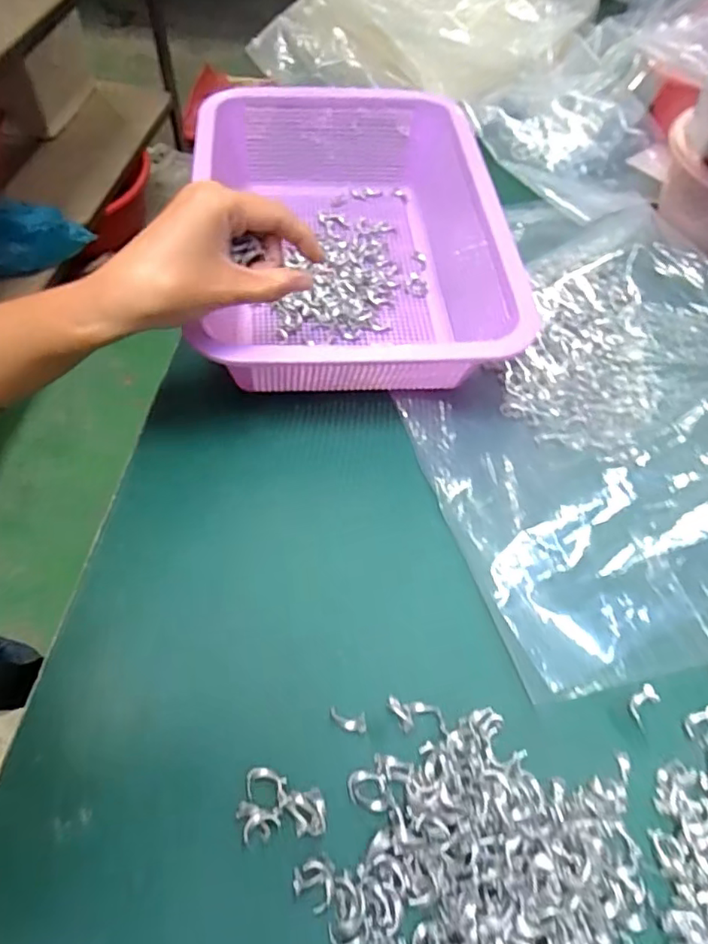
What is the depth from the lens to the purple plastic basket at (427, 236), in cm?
44.6
